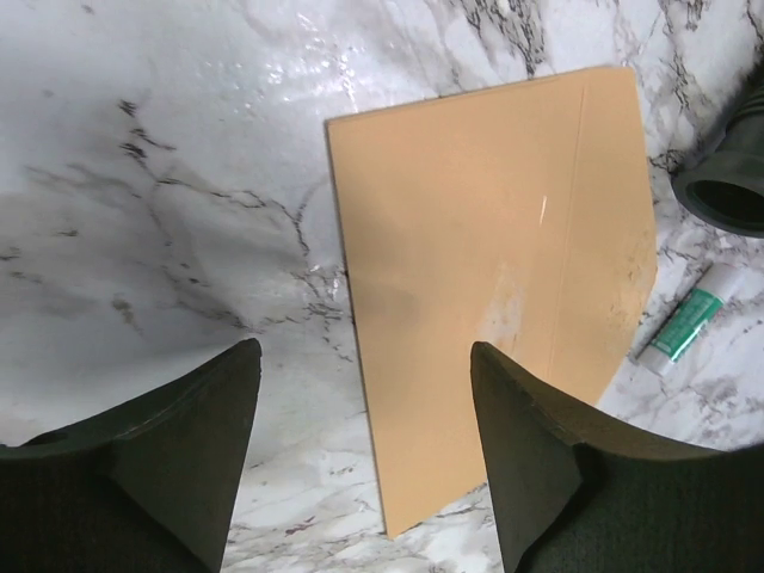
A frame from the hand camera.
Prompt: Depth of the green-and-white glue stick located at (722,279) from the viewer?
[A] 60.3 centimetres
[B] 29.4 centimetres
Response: B

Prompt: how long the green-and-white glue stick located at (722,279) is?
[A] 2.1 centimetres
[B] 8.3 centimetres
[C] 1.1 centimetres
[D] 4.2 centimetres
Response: B

